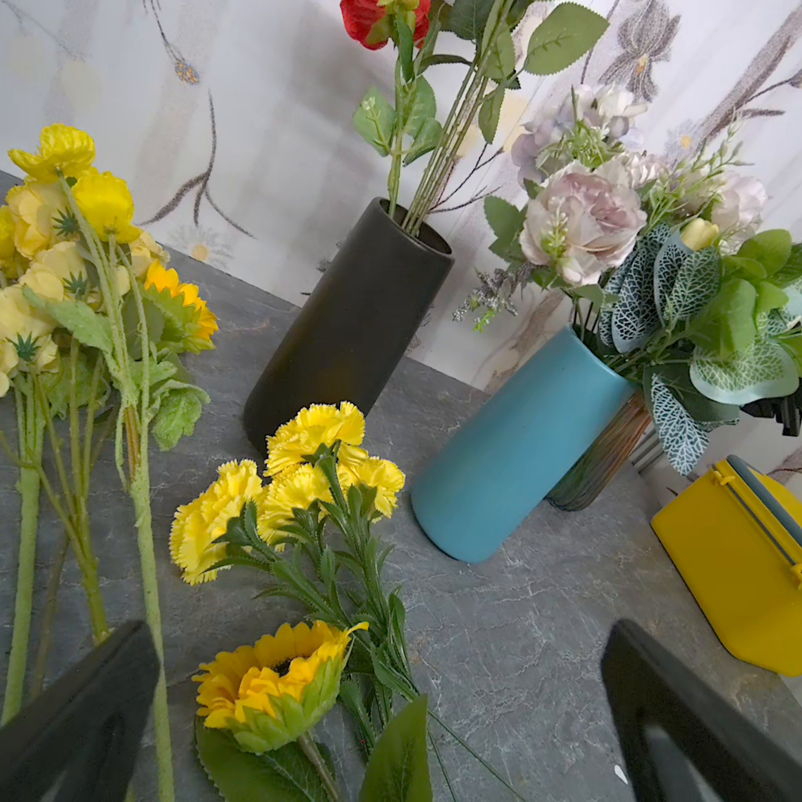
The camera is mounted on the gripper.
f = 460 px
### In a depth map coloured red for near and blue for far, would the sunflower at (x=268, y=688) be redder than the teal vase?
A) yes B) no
A) yes

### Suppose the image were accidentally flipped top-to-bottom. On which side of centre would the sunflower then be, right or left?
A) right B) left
B) left

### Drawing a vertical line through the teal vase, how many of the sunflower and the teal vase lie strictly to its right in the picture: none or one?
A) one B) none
B) none

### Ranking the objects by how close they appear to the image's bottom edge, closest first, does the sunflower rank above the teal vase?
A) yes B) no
A) yes

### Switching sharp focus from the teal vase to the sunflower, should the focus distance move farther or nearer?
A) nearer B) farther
A) nearer

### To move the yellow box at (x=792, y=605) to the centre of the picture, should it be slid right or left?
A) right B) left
B) left

